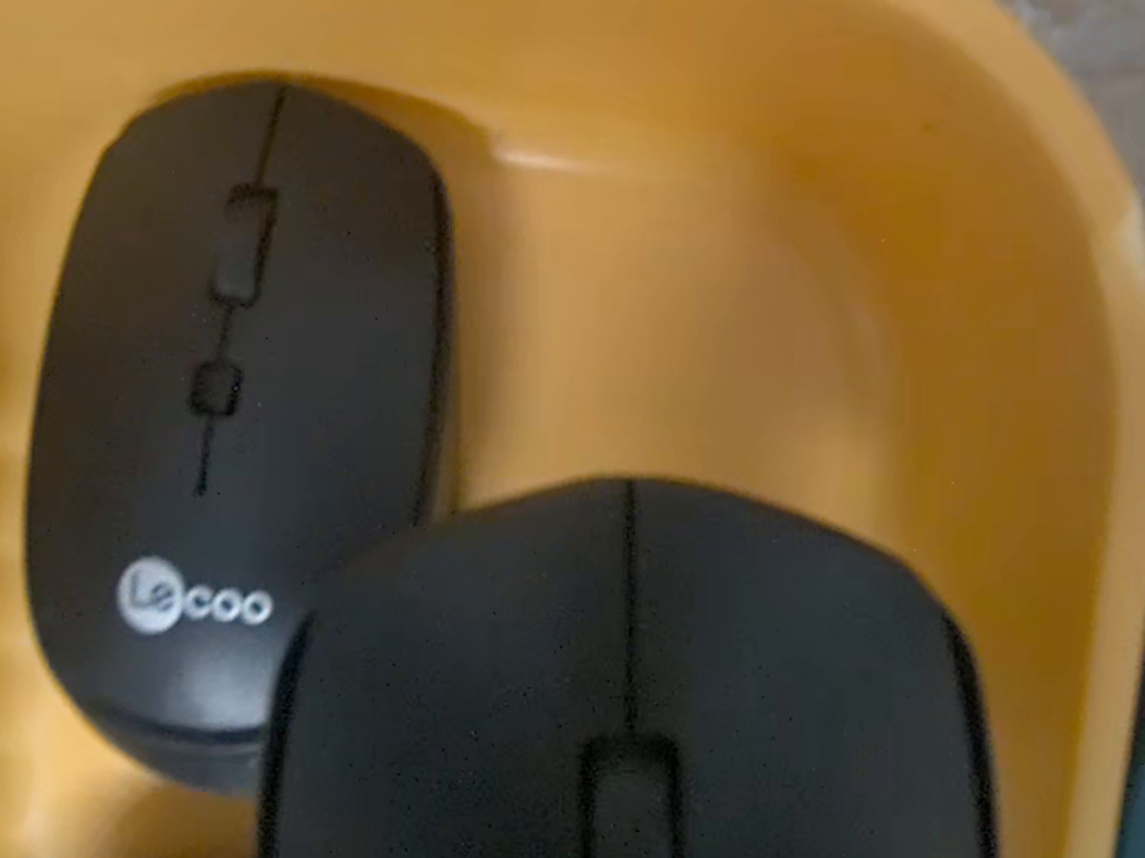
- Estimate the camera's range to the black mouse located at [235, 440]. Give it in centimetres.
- Roughly 14.1cm.
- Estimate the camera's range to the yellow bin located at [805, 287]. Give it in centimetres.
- Roughly 16.4cm.
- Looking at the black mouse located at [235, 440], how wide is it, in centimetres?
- Roughly 5.6cm.
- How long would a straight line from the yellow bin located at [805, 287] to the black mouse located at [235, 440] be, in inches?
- Roughly 3.5in.
